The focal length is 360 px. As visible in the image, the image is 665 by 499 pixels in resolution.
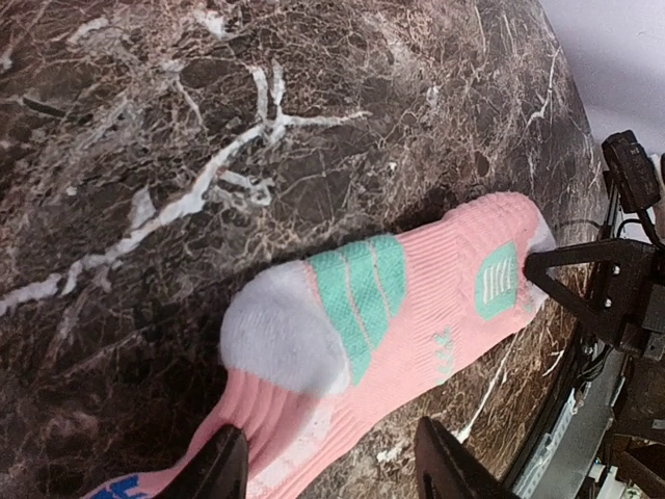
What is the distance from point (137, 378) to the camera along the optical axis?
0.339ft

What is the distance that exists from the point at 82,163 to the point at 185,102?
0.133ft

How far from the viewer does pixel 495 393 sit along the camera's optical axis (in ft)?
0.732

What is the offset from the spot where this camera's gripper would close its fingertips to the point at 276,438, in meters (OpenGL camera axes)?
(-0.017, -0.006, -0.010)

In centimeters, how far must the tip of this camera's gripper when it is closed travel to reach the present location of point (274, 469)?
2.9

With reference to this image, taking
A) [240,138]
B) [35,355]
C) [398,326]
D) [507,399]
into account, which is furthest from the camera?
[507,399]

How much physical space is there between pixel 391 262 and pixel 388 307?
18 mm

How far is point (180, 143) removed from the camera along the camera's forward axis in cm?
11.0

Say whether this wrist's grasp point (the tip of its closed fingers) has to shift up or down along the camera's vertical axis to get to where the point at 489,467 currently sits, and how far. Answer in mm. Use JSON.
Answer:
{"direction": "down", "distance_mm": 123}

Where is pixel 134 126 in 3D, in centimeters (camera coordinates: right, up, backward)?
(-6.2, 4.1, -10.1)

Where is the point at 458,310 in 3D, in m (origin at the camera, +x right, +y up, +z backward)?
(0.068, -0.030, -0.170)

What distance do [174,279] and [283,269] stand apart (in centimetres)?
3.7

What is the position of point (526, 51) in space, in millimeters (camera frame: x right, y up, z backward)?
(183, 180, -251)

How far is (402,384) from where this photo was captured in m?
0.150

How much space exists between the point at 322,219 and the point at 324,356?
0.054 metres

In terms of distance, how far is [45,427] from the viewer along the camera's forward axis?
3.30 inches

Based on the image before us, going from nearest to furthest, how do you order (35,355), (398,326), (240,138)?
(35,355) < (240,138) < (398,326)

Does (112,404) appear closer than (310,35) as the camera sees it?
Yes

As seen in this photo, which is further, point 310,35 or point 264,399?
point 310,35

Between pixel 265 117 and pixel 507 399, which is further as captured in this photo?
pixel 507 399

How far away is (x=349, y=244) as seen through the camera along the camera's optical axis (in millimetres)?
138

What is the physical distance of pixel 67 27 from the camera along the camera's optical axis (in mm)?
83

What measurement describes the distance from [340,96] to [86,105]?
10.1 centimetres

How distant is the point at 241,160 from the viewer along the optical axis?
4.79 inches

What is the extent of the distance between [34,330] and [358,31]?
180 millimetres

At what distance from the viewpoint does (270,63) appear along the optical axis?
12.6 centimetres

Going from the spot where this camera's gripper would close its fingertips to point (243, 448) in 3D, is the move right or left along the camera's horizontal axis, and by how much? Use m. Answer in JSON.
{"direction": "left", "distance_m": 0.022}
